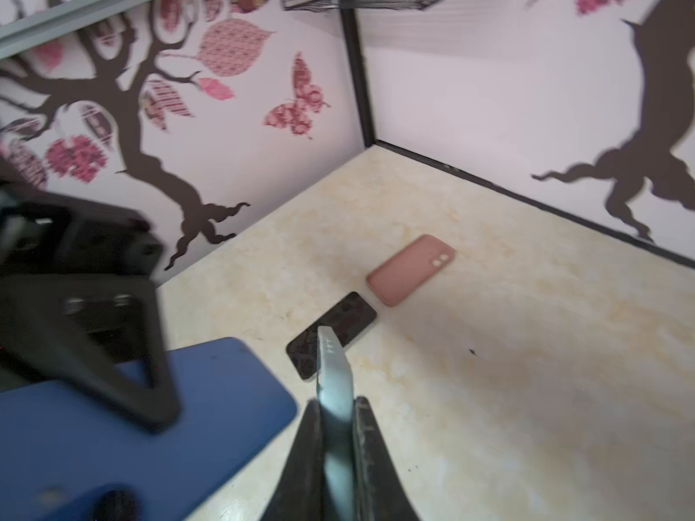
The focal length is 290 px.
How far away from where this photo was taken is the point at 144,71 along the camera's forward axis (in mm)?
514

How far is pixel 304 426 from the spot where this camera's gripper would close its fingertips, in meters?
0.02

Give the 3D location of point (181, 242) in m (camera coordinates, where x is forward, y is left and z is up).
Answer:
(0.701, 0.408, 0.043)

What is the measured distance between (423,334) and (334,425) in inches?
14.67

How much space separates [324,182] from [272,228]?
0.615ft

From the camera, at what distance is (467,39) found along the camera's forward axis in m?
0.52

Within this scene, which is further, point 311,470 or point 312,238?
point 312,238

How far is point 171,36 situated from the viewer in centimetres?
51.4

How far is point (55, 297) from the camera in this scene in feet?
0.40

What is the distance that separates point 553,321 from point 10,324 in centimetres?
50.8

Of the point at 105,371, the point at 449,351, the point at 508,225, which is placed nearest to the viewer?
the point at 105,371

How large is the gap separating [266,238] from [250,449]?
56.8 cm

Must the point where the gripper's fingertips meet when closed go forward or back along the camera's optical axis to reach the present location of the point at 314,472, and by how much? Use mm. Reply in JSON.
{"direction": "back", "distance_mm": 29}

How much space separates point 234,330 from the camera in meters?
0.52

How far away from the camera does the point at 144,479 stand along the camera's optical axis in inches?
4.16

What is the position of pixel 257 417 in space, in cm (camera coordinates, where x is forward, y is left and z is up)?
(15.1, 4.6, -7.4)

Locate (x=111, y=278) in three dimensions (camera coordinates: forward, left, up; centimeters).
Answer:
(14.8, 12.3, -0.9)

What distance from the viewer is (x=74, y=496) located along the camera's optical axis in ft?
0.30

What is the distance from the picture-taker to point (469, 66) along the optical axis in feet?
1.78

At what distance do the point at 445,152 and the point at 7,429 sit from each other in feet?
2.47

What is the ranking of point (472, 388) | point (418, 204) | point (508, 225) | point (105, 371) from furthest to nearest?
point (418, 204), point (508, 225), point (472, 388), point (105, 371)

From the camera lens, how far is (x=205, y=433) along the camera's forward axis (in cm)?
13.1

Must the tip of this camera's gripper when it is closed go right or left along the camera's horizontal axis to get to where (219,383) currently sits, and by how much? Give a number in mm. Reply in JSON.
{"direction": "left", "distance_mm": 64}

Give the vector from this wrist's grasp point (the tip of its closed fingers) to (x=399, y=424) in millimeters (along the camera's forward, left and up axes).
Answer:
(272, -67, -141)

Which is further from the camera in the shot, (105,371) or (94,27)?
(94,27)

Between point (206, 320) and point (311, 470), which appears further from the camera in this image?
point (206, 320)

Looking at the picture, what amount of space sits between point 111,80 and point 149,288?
553 millimetres
